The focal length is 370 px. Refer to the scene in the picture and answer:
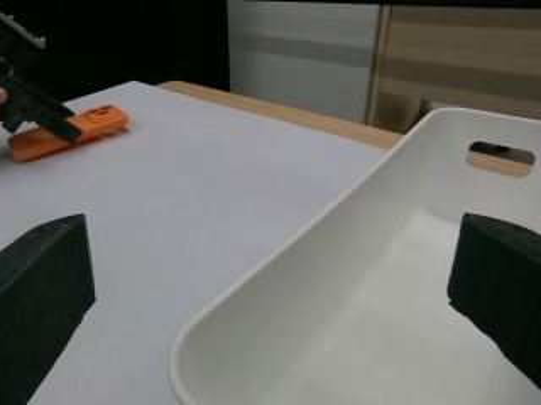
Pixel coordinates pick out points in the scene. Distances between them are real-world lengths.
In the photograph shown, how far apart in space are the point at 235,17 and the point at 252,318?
1.788 metres

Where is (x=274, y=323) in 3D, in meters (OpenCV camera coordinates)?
(0.002, 0.057, 0.174)

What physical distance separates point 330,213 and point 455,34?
134.2 centimetres

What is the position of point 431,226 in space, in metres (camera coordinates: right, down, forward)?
(0.132, 0.020, 0.315)

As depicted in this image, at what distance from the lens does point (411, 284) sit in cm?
26.3

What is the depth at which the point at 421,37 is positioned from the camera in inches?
52.04

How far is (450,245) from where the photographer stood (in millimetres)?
296

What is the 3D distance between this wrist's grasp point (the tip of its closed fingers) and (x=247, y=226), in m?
0.210

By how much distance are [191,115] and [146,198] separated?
22.6 cm

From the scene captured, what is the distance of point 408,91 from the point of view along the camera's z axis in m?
1.435

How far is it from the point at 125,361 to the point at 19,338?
6.93 inches

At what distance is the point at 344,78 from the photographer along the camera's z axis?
1535mm

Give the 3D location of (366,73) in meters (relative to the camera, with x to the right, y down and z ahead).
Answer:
(0.370, -0.507, 1.476)

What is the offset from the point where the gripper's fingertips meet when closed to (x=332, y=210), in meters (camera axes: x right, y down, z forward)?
(0.031, -0.003, 0.068)

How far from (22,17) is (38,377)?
1.192 meters

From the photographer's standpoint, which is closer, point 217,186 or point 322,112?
point 217,186

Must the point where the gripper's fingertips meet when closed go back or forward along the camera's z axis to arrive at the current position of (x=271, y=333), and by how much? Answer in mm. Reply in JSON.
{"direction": "forward", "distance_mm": 62}

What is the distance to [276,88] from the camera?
1747 millimetres

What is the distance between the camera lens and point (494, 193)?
0.951 feet

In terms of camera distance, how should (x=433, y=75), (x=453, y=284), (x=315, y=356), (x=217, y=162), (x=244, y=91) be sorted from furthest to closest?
(x=244, y=91) → (x=433, y=75) → (x=217, y=162) → (x=315, y=356) → (x=453, y=284)

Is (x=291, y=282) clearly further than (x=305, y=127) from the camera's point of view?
No

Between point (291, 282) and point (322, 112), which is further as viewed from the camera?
point (322, 112)

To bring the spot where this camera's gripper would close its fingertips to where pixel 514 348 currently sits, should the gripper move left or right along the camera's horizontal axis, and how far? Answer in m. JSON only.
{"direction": "right", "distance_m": 0.053}

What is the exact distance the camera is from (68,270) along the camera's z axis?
74 mm

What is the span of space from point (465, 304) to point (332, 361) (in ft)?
0.446

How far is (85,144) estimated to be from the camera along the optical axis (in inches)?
18.47

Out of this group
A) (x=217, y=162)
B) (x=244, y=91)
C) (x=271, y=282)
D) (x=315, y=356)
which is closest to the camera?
(x=271, y=282)
